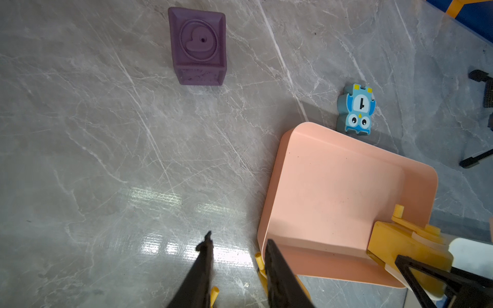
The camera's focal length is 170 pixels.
Would a hand coming straight in from the left edge of the frame pass the dark purple cube seen at 197,28's horizontal position before reaching the small blue cartoon-faced toy seen at 357,103's?
Yes
Sweeping the gripper from the image's left edge toward its right edge, which object does it meet first, the small blue cartoon-faced toy seen at 357,103 or the dark purple cube seen at 197,28?
The dark purple cube
Say someone nudges the seemingly pink tray seen at 339,182 straight toward the middle of the picture. Would it slide right or left?
Left
If the robot collected items in top-down order as shown in the photo, which of the dark purple cube seen at 197,28 or the small blue cartoon-faced toy seen at 357,103 would be collected earlier?
The dark purple cube
Moving the small blue cartoon-faced toy seen at 357,103 and the dark purple cube seen at 197,28 only sideways so that one eclipses the other as seen from the camera, which gets eclipsed, the small blue cartoon-faced toy seen at 357,103 or the dark purple cube seen at 197,28?
The small blue cartoon-faced toy
A puck slides from the seemingly pink tray seen at 339,182 horizontally toward the right border of the image. Will it go over the image's central vertical line?
No
